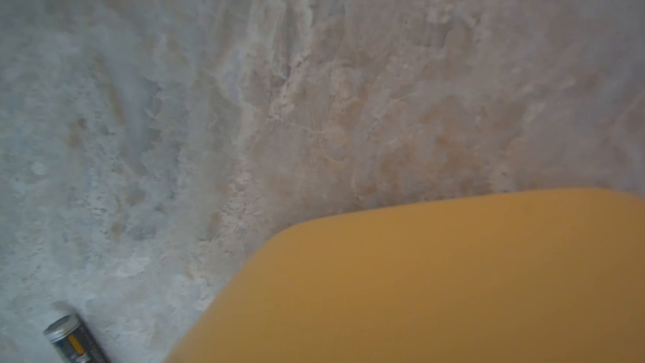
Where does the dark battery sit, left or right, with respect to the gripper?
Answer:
Confirmed: left.
